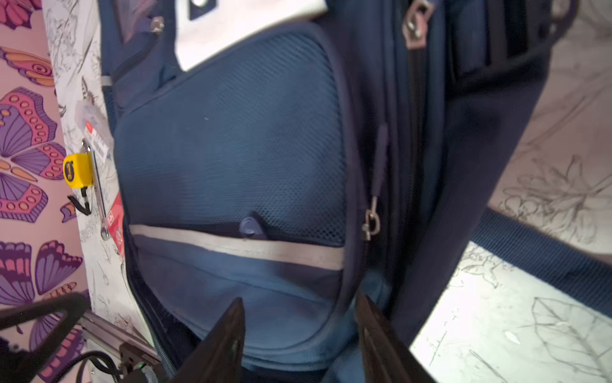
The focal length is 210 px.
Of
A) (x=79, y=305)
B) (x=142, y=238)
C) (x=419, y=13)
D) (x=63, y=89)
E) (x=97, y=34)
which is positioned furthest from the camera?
(x=63, y=89)

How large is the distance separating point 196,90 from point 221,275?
108 mm

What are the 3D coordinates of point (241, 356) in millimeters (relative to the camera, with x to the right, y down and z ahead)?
(-24, 64, 87)

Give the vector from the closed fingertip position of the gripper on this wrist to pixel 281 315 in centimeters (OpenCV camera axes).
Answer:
(-0.9, 1.4, 2.1)

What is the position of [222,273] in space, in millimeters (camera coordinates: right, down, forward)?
(-49, 52, 137)

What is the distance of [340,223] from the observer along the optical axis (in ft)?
0.321

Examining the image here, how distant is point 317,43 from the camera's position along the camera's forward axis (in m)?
0.084

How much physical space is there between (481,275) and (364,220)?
0.349 ft

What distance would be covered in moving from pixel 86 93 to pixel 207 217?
1.441 ft

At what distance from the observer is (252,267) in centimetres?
12.1

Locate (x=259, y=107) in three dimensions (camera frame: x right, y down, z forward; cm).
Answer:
(-2.0, -3.5, 10.4)

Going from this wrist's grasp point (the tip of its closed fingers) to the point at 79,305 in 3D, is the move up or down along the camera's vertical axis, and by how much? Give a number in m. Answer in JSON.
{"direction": "down", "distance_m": 0.031}

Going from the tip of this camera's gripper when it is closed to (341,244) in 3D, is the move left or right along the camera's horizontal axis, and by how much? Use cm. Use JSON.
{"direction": "right", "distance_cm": 2.0}

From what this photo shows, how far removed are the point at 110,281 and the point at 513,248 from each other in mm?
589

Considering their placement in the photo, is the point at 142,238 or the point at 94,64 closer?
the point at 142,238

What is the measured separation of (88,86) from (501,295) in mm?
599

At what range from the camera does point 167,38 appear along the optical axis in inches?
6.10

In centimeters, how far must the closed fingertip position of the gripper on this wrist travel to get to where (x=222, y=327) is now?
3.3

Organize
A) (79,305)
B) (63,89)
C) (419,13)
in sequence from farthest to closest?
(63,89) > (79,305) > (419,13)

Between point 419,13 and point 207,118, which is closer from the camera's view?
point 419,13

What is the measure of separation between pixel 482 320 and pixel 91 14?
0.605m

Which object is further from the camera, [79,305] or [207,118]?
[79,305]

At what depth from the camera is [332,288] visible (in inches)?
4.04

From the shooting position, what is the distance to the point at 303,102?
9.2cm

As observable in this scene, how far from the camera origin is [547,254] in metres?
0.123

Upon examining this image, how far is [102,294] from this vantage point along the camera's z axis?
44.4 centimetres

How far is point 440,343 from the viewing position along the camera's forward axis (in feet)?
0.509
